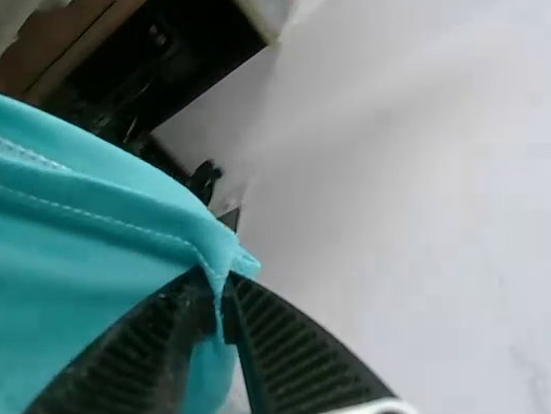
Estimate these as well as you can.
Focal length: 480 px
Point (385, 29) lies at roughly 87 cm from the camera.
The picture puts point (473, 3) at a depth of 76 cm.
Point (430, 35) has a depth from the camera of 79 cm.
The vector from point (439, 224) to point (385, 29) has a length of 43 cm.
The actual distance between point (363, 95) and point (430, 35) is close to 14 cm.
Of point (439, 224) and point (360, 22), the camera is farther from point (360, 22).
